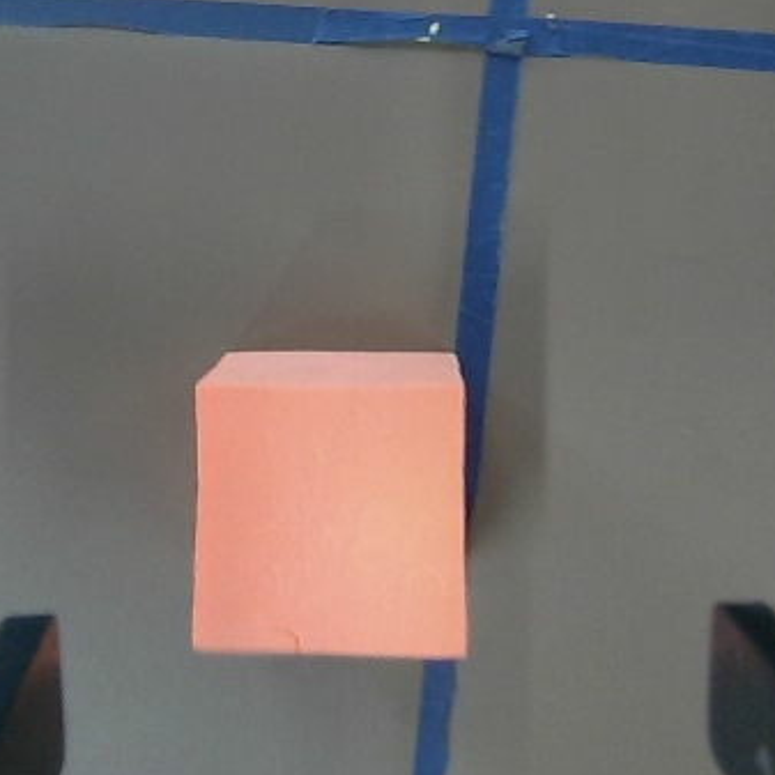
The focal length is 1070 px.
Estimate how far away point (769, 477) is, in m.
0.282
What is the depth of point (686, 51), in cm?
27.7
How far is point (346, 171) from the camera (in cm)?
28.6
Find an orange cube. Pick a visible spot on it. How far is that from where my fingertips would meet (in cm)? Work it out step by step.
Where the fingertips would meet: pixel (378, 634), depth ≈ 16.0 cm
Orange cube: pixel (327, 451), depth ≈ 22.9 cm
Forward = object depth - fingertip depth = 22.9 - 16.0 = 6.9 cm
Right of the fingertips ≈ -0.6 cm
Down from the fingertips ≈ -1.4 cm
Distance = √(forward² + right² + down²) = √(6.9² + (-0.6)² + (-1.4)²) = 7.1 cm
